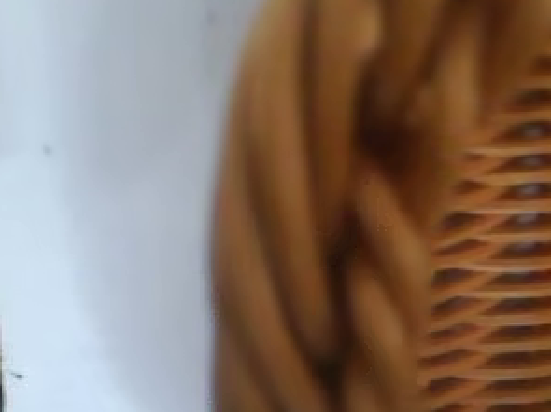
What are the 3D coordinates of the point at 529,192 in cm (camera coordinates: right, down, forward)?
(4.2, -0.2, 15.9)

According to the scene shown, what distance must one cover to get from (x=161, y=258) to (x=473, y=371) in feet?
0.190

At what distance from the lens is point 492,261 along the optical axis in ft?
0.531

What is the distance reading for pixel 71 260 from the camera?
0.158 m

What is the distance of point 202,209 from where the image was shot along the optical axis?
16.0 centimetres

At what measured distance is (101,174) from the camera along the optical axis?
0.153 metres

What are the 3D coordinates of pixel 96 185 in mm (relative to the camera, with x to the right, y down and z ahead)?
(-28, -3, 154)

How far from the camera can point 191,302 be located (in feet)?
0.547

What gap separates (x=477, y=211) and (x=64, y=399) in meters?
0.077

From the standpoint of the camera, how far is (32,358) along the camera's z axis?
16.4cm

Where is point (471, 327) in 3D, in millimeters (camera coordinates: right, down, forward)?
(34, 21, 167)

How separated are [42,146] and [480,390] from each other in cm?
8.7

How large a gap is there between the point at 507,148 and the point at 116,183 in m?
0.063

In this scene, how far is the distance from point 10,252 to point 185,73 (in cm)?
4.0

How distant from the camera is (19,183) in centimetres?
15.1

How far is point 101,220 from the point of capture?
156mm

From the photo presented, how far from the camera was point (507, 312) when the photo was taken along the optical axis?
0.167 m

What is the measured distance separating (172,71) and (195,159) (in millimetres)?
15
